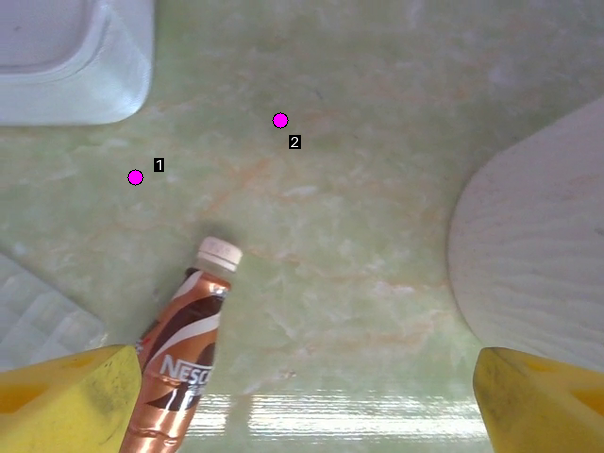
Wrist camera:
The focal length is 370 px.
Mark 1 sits 30.8 cm from the camera.
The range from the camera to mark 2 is 32.4 cm.
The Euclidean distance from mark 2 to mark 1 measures 13.2 cm.
